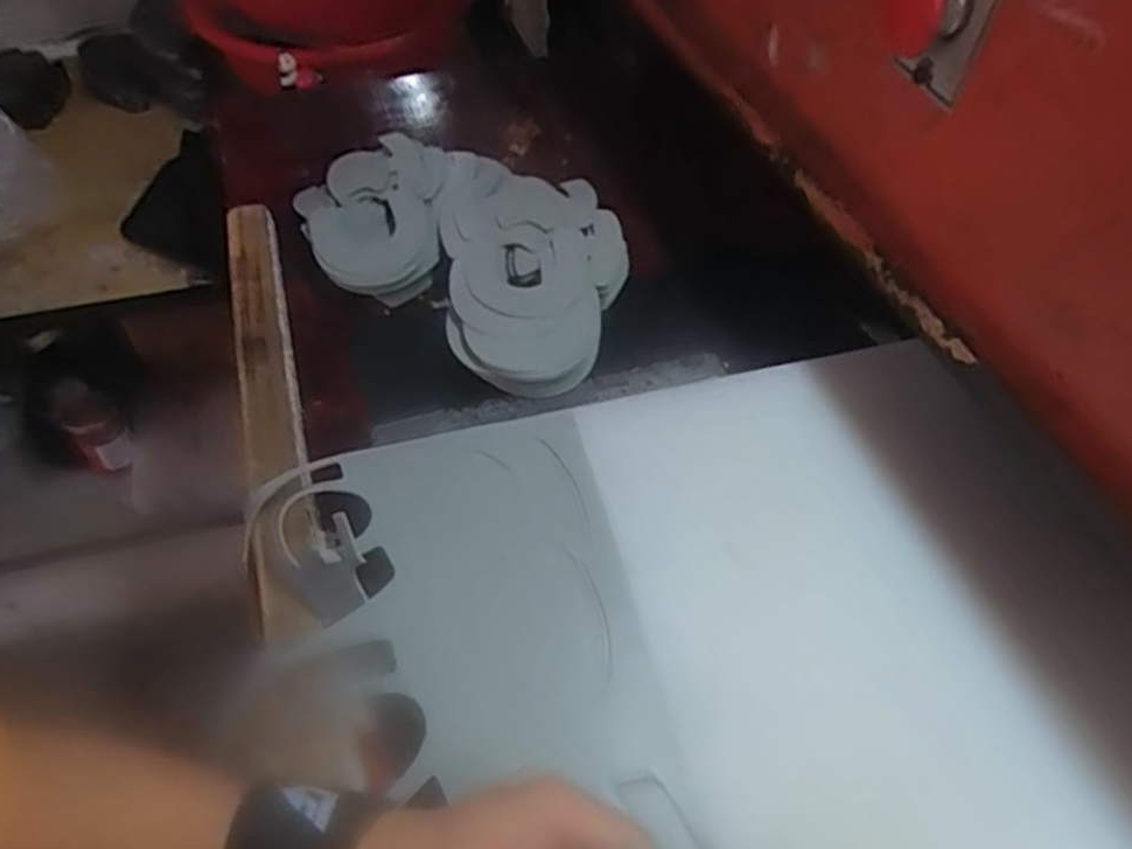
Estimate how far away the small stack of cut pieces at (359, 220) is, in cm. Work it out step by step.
Opposite edges: (389, 135), (391, 307)
Real span: about 14.3 cm
Span in the image = sqrt((391 - 389)^2 + (307 - 135)^2) = 172 px
Focal length: about 780 px
Depth = focal length * real span / span in the image = 780 * 14.3 / 172 = 64.8 cm
